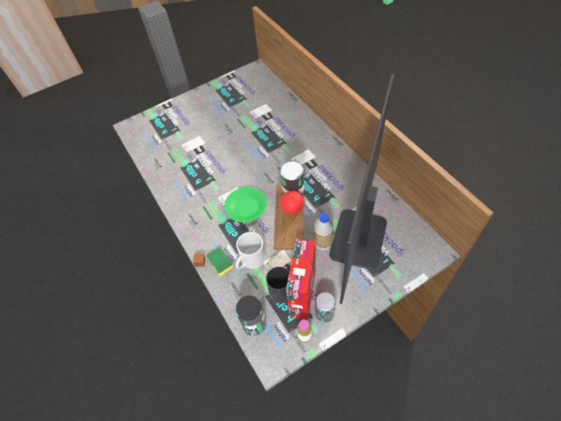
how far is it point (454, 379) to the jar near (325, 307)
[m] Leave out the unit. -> 1.23
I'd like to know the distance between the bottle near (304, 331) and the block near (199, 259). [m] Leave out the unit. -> 0.45
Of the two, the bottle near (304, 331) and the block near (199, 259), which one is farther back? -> block
